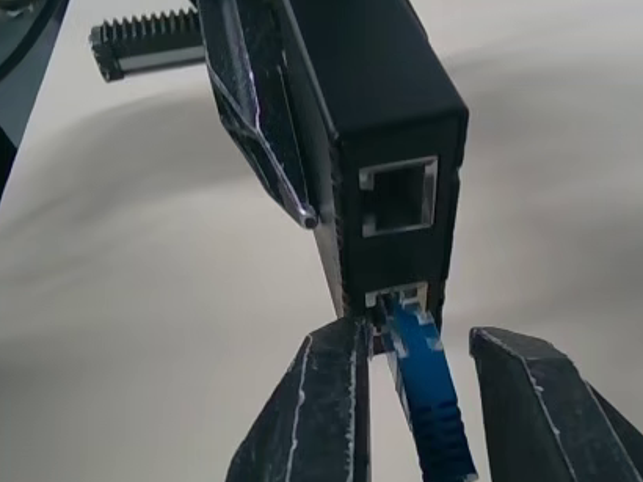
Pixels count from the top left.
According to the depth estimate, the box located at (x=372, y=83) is 0.099 m from the camera.
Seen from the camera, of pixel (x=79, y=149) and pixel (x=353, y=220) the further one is pixel (x=79, y=149).
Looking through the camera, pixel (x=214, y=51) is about 0.115 m away.
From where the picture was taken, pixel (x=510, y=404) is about 0.078 m away.
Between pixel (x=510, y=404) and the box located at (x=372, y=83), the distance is 0.053 m.
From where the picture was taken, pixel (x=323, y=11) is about 0.111 m away.
